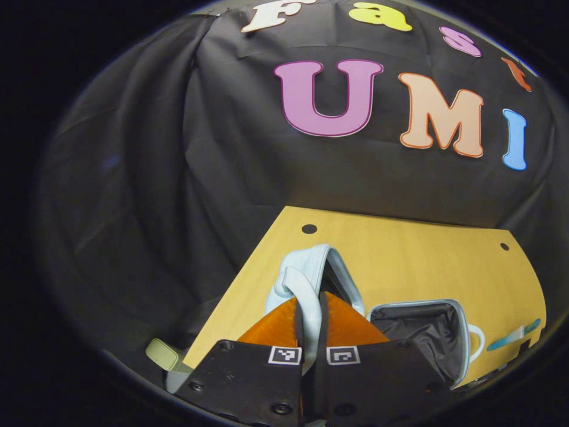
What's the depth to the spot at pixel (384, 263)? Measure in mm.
463

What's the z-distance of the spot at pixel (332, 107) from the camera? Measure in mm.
451

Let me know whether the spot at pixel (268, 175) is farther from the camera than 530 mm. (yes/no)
yes

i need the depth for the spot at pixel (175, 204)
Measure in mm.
650

